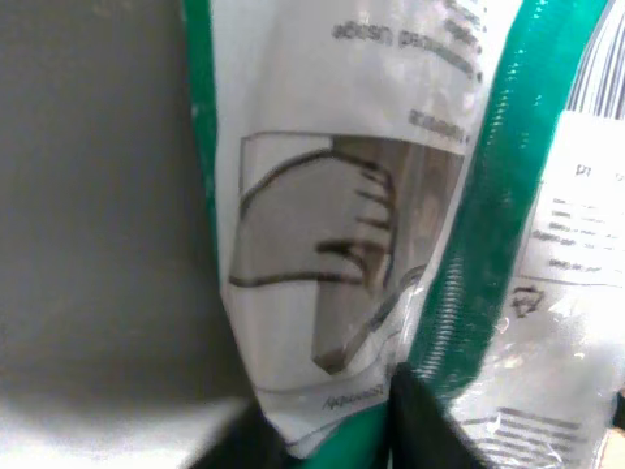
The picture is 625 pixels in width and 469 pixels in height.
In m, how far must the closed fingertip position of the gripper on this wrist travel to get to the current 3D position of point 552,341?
0.06

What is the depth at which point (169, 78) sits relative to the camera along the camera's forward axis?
0.260ft

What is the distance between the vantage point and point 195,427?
0.325 feet

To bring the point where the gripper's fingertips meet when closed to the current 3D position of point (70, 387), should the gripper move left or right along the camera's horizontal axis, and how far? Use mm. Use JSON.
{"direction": "left", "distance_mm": 54}

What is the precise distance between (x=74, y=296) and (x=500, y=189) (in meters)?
0.10

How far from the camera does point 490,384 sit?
107mm

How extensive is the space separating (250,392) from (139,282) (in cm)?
3.7

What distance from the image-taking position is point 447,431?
63mm

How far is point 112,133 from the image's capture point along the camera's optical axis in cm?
7.8

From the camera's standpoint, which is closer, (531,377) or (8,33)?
(8,33)

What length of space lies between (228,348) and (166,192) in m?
0.04

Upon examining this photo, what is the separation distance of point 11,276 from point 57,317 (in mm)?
11

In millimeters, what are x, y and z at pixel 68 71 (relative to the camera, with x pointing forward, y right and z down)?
(74, -41, -27)

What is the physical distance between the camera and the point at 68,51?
0.239 feet

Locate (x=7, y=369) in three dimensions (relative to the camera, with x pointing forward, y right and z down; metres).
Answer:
(0.083, -0.057, 0.025)

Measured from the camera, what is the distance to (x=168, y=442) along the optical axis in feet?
0.32

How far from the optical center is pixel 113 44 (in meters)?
0.07

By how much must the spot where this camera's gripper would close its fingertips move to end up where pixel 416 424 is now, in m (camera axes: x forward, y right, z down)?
(-0.030, 0.010, -0.004)

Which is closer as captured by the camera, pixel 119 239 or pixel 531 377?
pixel 119 239

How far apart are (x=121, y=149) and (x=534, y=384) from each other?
11.4 centimetres

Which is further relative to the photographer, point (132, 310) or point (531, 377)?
point (531, 377)

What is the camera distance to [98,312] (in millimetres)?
86

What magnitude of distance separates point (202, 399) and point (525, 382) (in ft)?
0.27

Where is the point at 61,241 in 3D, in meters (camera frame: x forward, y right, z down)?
(0.080, -0.045, 0.001)
